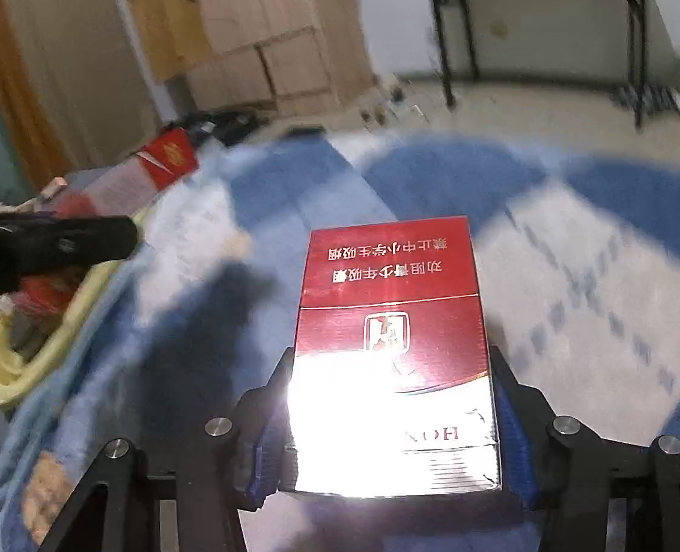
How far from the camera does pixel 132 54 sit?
1.624m

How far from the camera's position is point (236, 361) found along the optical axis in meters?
0.205

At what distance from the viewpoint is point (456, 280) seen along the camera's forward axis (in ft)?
0.357

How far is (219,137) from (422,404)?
207.9 centimetres

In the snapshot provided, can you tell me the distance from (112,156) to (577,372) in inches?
85.44

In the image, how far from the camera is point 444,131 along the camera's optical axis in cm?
147.1

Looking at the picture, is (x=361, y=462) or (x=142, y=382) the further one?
(x=142, y=382)

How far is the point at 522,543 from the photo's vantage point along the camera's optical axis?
0.316 feet

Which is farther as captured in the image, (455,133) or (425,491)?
(455,133)

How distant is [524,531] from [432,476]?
6.3 centimetres

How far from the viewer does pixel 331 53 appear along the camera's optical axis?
172.5 cm

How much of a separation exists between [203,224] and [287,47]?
1.784 metres

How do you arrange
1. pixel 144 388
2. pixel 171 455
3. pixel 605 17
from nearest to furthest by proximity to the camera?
pixel 171 455 → pixel 144 388 → pixel 605 17

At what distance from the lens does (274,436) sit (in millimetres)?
87

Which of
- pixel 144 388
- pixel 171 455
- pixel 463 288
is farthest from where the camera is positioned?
pixel 144 388

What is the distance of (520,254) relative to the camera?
18.1 centimetres

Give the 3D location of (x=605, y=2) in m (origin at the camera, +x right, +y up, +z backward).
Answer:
(1.209, 1.288, -1.080)

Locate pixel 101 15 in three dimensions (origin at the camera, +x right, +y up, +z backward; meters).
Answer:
(-1.372, 1.362, -1.378)

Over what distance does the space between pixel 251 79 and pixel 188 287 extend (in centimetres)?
202.3

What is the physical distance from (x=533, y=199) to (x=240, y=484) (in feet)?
0.700

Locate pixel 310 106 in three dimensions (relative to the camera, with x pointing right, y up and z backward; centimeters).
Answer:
(-17.7, 92.2, -192.3)

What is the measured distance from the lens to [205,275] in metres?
0.271

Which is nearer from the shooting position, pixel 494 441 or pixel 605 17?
pixel 494 441
